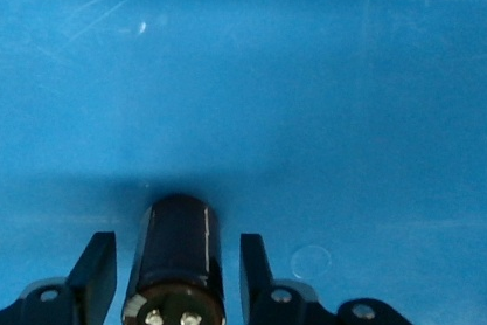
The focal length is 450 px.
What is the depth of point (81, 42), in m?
0.149
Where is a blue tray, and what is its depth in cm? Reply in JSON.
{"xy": [387, 111], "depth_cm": 15.9}
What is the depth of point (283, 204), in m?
0.171
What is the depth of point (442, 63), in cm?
15.3
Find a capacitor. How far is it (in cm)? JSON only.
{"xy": [176, 274], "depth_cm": 12.5}
